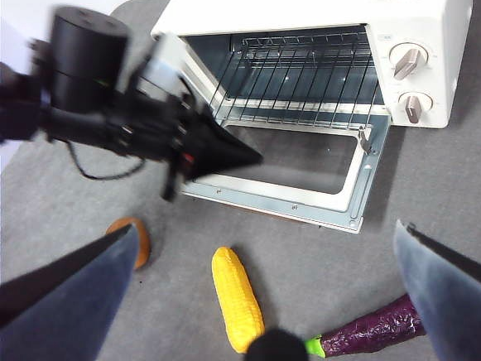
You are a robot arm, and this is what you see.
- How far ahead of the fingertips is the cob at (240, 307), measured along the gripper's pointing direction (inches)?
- 9.0 inches
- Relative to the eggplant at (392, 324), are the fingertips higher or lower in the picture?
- Higher
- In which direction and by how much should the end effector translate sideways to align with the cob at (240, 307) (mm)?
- Left 35 millimetres
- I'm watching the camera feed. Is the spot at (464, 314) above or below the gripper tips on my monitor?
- Below
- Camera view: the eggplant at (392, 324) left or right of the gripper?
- Right
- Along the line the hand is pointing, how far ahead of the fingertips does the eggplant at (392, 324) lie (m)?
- 0.177 metres
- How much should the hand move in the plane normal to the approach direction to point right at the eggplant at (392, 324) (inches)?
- Right 4.8 inches; down 8.6 inches
